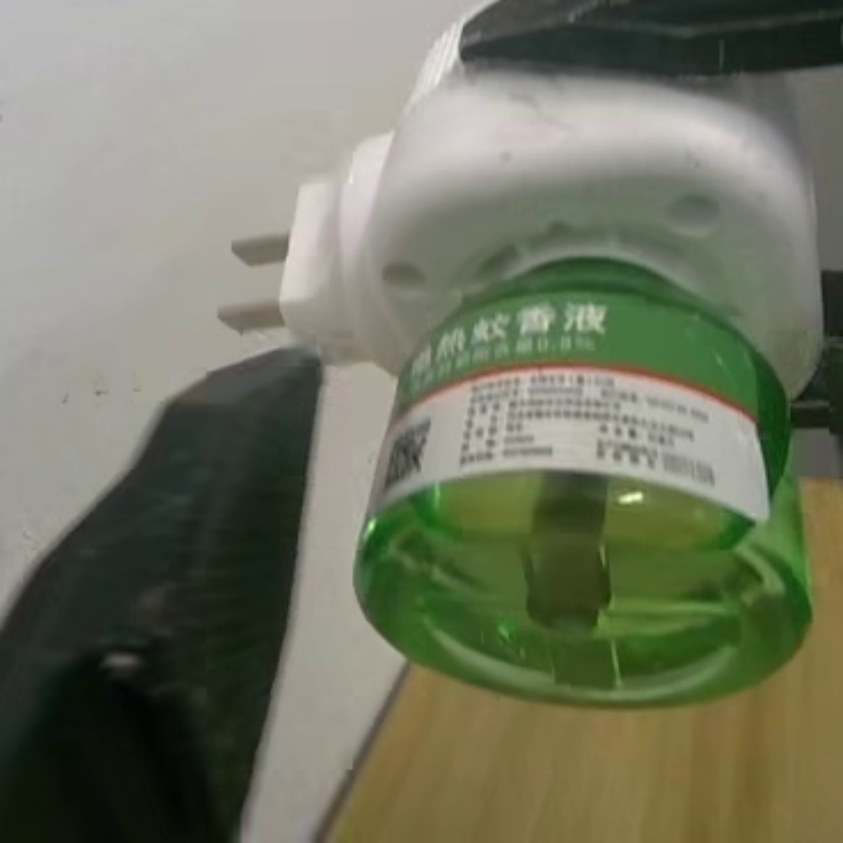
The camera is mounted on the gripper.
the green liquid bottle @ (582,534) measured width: 1.5 inches
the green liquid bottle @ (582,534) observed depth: 2.9 inches
